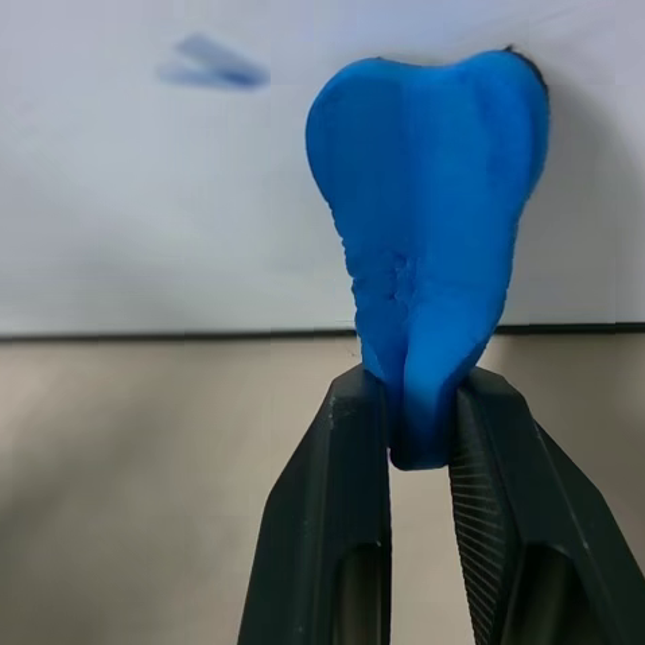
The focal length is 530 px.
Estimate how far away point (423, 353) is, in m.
0.09
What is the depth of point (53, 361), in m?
0.18
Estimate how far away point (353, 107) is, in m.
0.08
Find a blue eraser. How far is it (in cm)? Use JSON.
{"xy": [427, 154], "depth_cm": 8.1}
